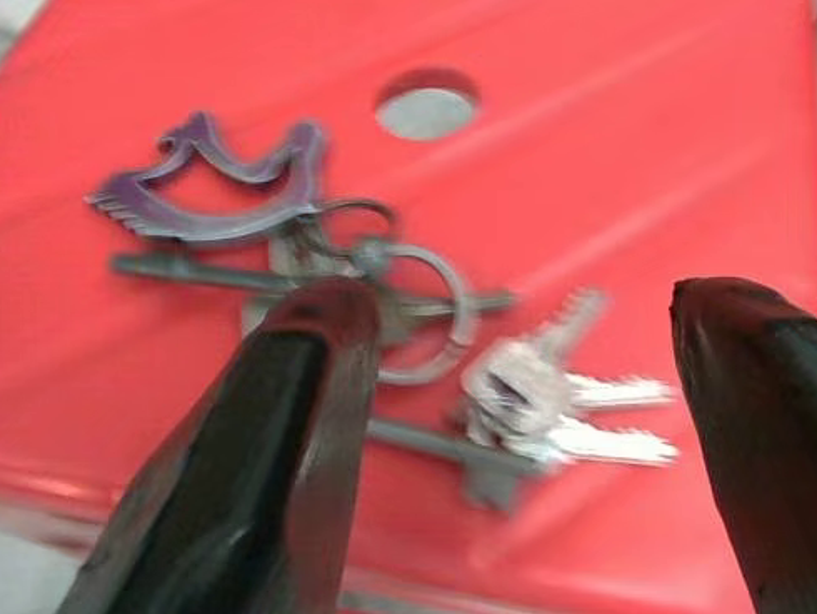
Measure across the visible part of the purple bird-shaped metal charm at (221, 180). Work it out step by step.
Real span: about 5.2 cm
Endpoints: (123, 172), (320, 190)
Apparent span = sqrt((320 - 123)^2 + (190 - 172)^2) = 198 px
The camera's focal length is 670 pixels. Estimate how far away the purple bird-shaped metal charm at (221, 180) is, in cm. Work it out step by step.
Distance from the camera = focal length * real span / apparent span = 670 * 5.2 / 198 = 17.6 cm
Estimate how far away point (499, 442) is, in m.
0.150
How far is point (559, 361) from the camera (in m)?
0.162
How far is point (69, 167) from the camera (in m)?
0.178
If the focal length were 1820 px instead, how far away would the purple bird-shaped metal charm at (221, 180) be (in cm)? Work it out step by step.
Distance from the camera = focal length * real span / apparent span = 1820 * 5.2 / 198 = 47.8 cm
